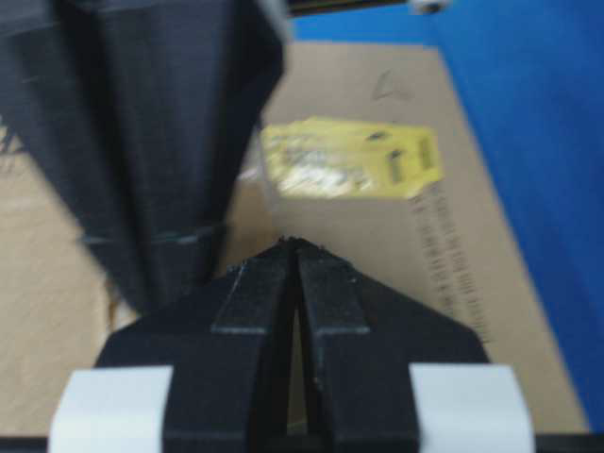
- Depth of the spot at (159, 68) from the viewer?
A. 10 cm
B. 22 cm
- A.
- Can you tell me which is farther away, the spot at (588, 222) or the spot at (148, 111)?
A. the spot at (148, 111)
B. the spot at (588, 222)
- B.
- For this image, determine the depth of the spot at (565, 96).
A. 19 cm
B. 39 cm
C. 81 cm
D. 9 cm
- B.
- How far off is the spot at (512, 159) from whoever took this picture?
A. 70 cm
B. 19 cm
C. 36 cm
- C.
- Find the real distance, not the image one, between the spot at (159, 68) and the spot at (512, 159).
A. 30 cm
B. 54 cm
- A.
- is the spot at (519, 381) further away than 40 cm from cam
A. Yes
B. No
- B.
